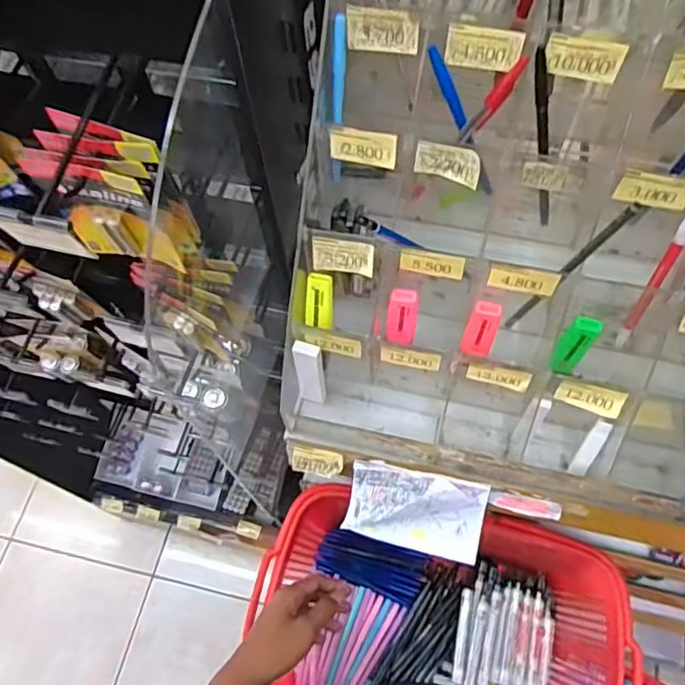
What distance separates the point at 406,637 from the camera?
2.633ft

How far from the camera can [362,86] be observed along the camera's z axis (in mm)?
525

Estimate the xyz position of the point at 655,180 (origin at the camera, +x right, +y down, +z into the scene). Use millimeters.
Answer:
(220, -114, 418)

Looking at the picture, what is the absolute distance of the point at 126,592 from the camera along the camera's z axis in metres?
1.607

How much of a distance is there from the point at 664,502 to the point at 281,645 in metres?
0.368

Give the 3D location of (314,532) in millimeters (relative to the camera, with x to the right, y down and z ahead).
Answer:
(-40, 269, 828)

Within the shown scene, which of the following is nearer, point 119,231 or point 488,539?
point 119,231

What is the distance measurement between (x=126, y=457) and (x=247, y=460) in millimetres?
322

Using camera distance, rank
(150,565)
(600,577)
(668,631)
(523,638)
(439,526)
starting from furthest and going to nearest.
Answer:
1. (150,565)
2. (668,631)
3. (523,638)
4. (600,577)
5. (439,526)

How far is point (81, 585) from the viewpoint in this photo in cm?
161.4

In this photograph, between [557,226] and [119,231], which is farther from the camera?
[557,226]

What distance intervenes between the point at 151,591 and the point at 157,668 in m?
0.191

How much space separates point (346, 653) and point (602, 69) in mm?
754

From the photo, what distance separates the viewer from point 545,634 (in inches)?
30.55

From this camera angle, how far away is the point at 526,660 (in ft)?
2.512

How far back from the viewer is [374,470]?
56.4 cm

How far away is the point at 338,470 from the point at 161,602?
3.948 ft

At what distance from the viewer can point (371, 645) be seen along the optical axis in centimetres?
80.7

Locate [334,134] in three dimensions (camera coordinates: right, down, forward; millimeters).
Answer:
(-6, -158, 449)

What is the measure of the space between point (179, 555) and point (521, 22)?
1.484 m

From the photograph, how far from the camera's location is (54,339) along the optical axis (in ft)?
2.303

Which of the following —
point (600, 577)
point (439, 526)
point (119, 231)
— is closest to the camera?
point (119, 231)

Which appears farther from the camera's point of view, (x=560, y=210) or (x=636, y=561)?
(x=636, y=561)
